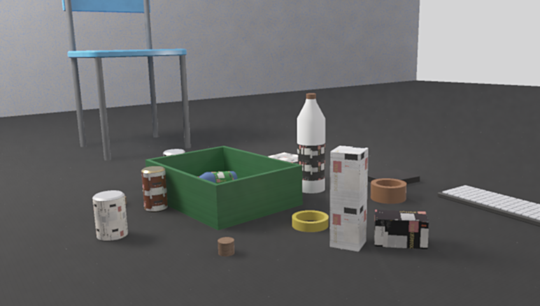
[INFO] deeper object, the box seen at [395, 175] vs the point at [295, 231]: the box seen at [395, 175]
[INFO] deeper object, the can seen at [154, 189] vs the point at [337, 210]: the can seen at [154, 189]
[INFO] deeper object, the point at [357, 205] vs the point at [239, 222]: the point at [239, 222]
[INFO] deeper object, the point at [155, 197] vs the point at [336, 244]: the point at [155, 197]
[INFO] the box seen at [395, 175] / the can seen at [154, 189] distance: 3ft
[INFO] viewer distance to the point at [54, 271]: 3ft
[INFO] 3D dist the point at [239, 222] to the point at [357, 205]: 1ft
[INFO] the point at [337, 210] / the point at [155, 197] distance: 2ft
